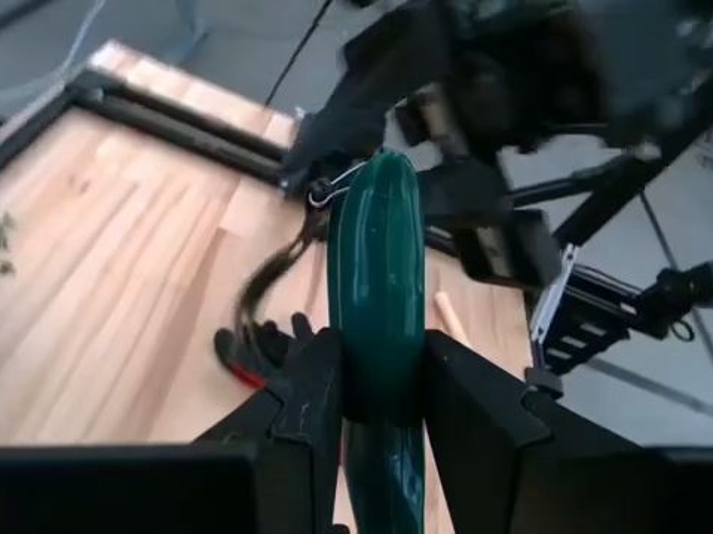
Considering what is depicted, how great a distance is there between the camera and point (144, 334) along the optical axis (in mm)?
491

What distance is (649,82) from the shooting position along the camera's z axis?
0.18 m

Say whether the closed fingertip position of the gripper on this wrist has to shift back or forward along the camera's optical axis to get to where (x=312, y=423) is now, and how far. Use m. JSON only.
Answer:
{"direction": "back", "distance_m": 0.044}

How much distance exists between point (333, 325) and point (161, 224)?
54.6 cm

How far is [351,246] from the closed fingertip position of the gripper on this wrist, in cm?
2.7

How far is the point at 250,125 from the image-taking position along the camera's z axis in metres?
0.78

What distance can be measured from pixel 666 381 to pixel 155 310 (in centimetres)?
242.5

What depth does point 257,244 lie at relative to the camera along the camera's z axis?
0.63 m

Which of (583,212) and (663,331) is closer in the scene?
(583,212)

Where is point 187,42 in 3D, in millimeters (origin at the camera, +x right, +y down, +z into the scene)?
(-886, -1180, 2486)

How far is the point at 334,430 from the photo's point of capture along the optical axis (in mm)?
86

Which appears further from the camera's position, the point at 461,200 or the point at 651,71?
the point at 461,200

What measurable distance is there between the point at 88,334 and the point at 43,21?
2.37 meters

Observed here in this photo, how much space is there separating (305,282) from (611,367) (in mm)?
1974

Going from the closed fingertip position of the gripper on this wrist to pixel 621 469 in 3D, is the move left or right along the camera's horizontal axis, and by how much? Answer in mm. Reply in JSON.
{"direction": "right", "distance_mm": 16}

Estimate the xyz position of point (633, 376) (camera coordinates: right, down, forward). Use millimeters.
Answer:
(1226, 485, 2158)

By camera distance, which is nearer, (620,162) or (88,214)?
(88,214)

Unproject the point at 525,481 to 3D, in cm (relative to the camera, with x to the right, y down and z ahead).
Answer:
(2.0, 2.6, 5.7)

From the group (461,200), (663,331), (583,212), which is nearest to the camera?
(461,200)

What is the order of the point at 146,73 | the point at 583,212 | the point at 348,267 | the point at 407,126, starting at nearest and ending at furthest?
the point at 348,267 → the point at 407,126 → the point at 583,212 → the point at 146,73

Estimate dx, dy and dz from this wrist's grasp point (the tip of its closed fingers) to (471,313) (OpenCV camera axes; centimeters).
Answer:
(16.1, 4.8, 59.9)

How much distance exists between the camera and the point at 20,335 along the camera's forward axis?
44.1 cm

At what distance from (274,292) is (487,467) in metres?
0.54

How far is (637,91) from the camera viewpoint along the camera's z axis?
0.587 feet

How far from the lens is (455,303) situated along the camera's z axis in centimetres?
70.8

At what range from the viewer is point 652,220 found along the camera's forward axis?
130.96 inches

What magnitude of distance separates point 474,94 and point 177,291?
42.7 cm
